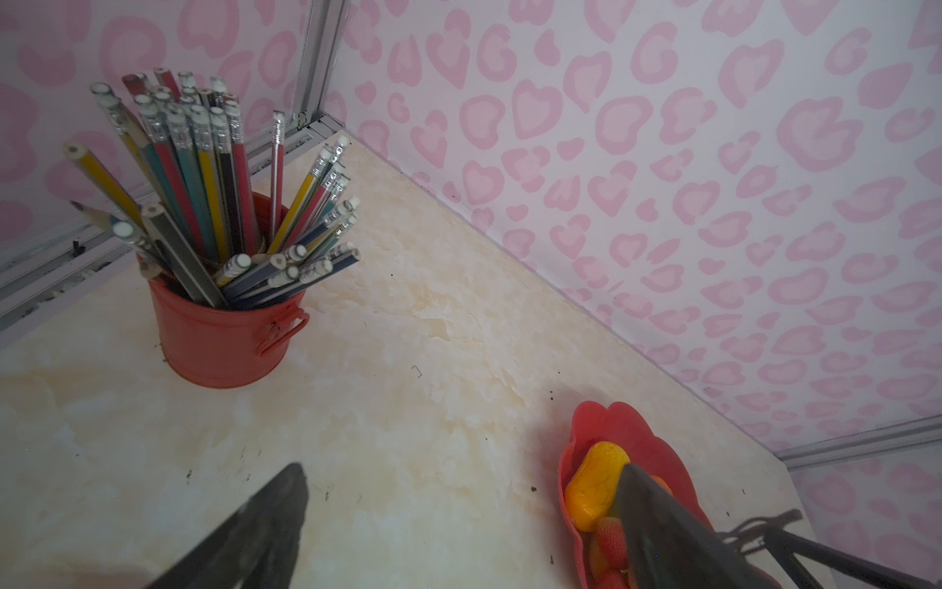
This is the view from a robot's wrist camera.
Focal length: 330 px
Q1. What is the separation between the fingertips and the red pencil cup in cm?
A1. Approx. 19.8 cm

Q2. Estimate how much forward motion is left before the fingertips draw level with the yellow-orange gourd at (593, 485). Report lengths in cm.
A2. Approx. 16.9 cm

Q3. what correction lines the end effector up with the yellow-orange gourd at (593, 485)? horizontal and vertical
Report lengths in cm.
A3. Right: 14.9 cm, down: 24.7 cm

